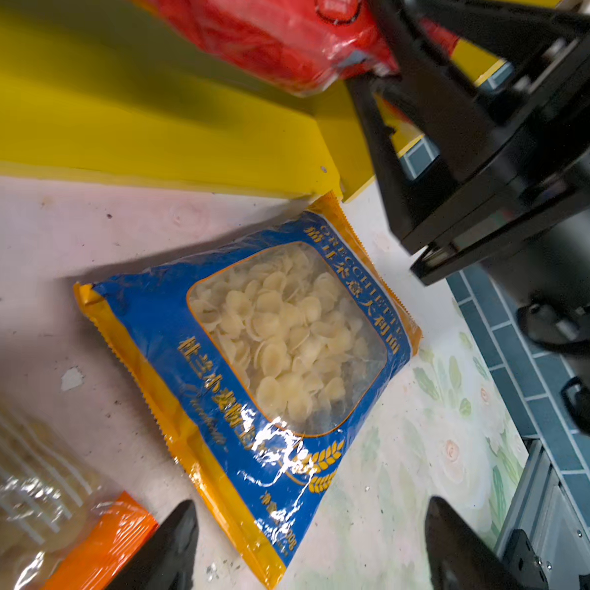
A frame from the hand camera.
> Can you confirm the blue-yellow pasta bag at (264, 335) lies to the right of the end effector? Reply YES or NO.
NO
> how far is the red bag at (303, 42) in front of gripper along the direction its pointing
9.1 centimeters
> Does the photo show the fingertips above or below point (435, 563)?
above
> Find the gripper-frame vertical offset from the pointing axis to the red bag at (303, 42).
up: 11.8 centimeters
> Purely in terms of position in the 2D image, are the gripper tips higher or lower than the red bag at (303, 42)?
lower
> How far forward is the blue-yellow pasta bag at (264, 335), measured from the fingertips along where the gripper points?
13.1 centimeters
